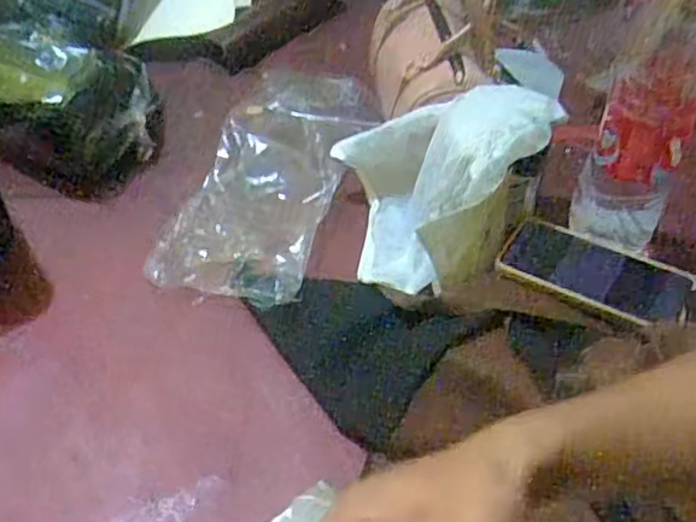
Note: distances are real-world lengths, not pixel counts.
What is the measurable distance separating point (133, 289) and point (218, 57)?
16.37 inches

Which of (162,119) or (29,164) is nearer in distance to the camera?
(29,164)

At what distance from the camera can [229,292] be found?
29.62 inches

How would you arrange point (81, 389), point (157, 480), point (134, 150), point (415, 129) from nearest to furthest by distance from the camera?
point (157, 480) → point (81, 389) → point (415, 129) → point (134, 150)

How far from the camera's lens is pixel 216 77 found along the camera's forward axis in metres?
1.003

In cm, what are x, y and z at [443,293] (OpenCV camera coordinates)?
(9.0, 3.1, 68.5)

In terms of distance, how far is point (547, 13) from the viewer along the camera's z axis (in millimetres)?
1157

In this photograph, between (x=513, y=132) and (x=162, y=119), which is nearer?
(x=513, y=132)

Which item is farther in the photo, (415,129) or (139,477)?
(415,129)

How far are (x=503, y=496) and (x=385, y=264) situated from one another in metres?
0.460

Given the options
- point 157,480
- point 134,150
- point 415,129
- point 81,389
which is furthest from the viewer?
point 134,150

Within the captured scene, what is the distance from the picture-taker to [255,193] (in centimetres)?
84.7

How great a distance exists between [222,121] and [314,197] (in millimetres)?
219

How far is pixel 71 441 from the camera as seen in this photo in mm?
668

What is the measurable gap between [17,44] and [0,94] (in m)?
0.187

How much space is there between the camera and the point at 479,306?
0.658m

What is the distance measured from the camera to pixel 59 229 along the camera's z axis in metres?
0.807

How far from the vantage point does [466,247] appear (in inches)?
27.16

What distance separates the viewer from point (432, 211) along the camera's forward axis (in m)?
0.716

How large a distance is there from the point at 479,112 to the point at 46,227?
0.480 meters

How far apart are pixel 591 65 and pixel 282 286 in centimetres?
65.2

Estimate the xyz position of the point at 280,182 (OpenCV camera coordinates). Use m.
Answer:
(-0.080, -0.093, 0.860)

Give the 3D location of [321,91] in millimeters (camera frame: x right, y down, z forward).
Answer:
(-36, -232, 987)
